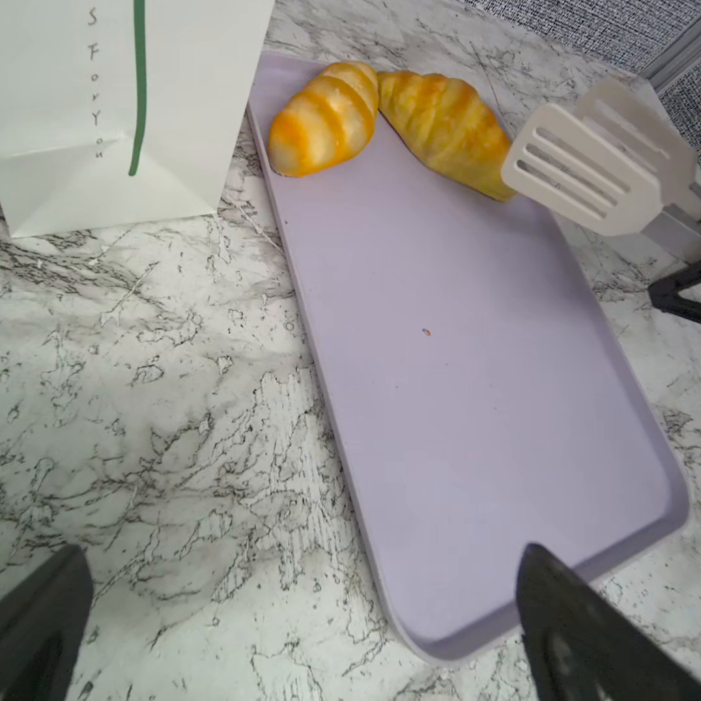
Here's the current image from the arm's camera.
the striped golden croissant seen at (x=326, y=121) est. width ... 55mm
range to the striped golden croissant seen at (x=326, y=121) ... 293mm
